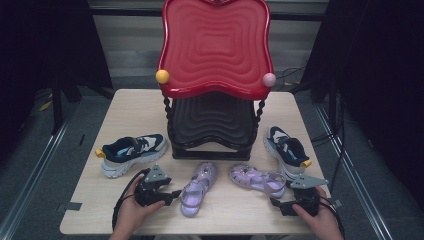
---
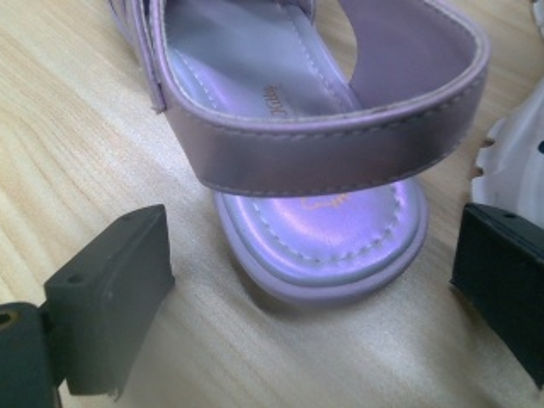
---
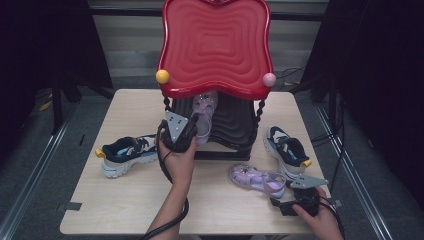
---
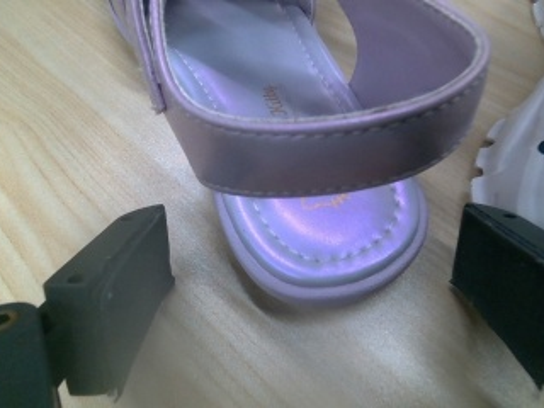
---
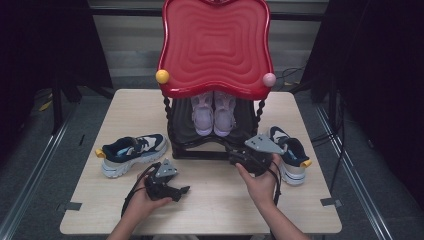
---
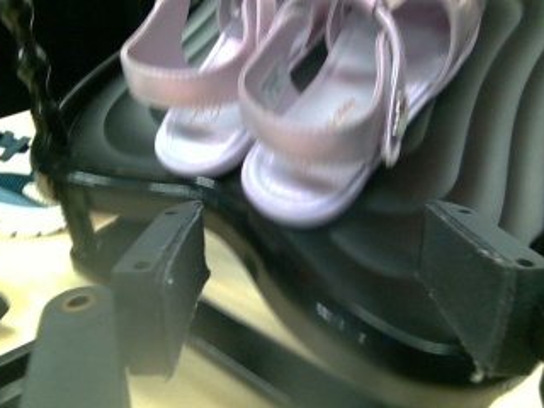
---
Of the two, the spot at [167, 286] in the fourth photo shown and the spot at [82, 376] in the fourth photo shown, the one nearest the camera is the spot at [82, 376] in the fourth photo shown.
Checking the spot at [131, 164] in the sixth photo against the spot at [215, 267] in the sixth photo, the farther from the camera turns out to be the spot at [215, 267] in the sixth photo.
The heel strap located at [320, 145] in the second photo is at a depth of 50 millimeters.
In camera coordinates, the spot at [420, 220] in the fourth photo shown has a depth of 88 millimeters.
